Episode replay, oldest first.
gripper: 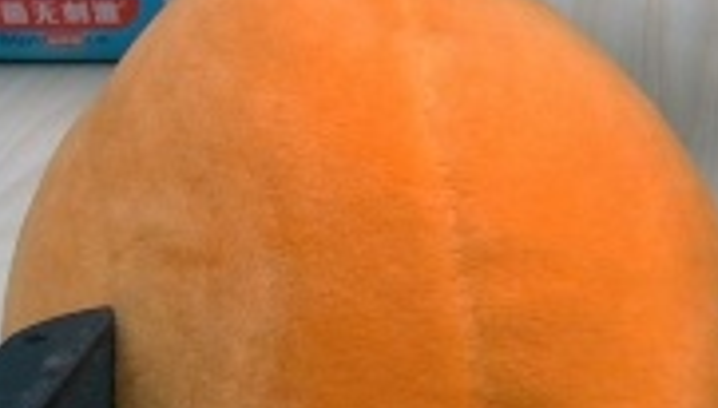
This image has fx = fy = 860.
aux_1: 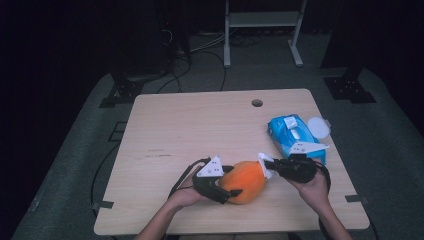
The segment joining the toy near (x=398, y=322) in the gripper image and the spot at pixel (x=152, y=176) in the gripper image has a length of 33 mm.
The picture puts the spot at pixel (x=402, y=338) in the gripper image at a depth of 74 mm.
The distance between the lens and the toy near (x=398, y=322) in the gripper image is 75 mm.
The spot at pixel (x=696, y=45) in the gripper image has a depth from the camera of 324 mm.
